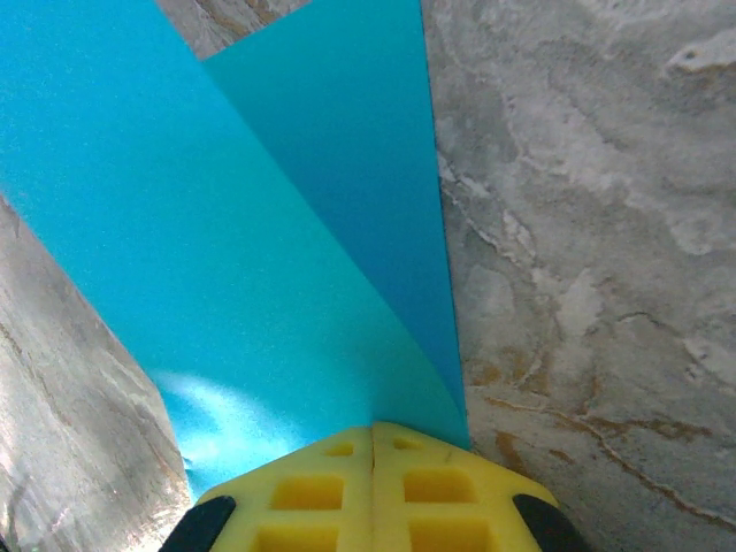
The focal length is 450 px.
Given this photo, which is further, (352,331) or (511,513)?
(352,331)

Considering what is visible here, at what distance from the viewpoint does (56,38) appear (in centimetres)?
12.3

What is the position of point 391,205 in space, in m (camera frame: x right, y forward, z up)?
(0.004, 0.079, 0.012)

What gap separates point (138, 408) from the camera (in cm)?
16.0

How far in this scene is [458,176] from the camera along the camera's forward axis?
0.239 ft

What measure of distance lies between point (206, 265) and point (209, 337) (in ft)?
0.07

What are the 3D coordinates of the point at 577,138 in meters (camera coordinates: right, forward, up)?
(0.029, 0.062, 0.019)

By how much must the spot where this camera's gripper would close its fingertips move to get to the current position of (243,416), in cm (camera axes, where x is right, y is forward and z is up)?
(-3.4, 2.5, -0.2)

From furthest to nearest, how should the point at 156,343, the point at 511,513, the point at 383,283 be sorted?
the point at 156,343, the point at 383,283, the point at 511,513

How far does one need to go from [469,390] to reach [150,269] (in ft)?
0.32

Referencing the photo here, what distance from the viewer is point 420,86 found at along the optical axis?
0.237 ft

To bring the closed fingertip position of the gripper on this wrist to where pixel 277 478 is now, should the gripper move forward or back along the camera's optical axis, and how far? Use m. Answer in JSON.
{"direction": "back", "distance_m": 0.024}

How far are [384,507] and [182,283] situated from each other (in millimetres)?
84

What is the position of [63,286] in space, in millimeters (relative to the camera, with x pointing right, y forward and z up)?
(-123, 178, -4)

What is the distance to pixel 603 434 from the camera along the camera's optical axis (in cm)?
6.7

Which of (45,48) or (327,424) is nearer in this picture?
(327,424)

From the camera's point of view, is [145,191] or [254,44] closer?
[254,44]

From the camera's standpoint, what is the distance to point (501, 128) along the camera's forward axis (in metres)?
0.07

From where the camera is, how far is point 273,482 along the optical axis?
69 millimetres

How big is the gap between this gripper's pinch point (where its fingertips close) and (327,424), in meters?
0.01

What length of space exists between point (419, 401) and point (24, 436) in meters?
0.28

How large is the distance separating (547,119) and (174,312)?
10.7 cm

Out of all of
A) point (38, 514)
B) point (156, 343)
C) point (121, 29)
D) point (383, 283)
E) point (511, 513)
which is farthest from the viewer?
point (38, 514)

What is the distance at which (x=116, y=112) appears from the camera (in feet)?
0.39

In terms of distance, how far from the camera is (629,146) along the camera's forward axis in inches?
2.30

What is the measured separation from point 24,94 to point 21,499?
0.28 meters

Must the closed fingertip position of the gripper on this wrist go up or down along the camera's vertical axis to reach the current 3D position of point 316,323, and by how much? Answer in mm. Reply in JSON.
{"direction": "up", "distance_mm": 25}
